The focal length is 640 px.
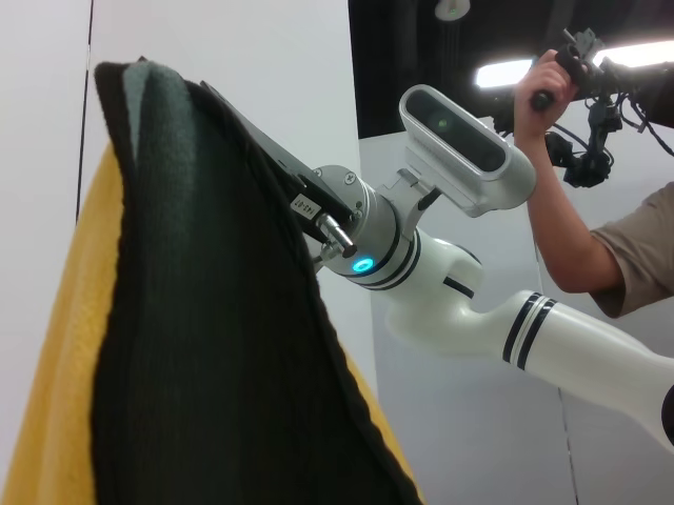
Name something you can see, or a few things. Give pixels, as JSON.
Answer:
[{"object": "towel", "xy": [201, 348]}]

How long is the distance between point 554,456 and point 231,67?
927mm

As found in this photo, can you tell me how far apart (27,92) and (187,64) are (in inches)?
8.99

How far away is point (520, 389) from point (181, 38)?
910 mm

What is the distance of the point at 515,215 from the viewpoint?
4.675 feet

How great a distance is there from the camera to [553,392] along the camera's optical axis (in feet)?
4.202

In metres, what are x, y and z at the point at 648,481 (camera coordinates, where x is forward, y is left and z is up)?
(1.220, -0.600, -0.427)

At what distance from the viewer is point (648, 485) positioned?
121.9 cm

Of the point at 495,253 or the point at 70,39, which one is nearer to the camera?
the point at 70,39

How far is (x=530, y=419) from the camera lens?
4.166ft

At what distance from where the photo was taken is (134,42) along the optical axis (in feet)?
2.918

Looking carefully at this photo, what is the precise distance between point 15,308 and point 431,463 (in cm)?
88.1

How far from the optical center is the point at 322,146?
868mm

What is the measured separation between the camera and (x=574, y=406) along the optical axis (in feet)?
4.171

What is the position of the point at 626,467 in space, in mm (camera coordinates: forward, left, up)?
(1234, -564, -406)

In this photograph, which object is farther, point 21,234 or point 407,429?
point 407,429

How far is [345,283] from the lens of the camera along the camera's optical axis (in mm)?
811
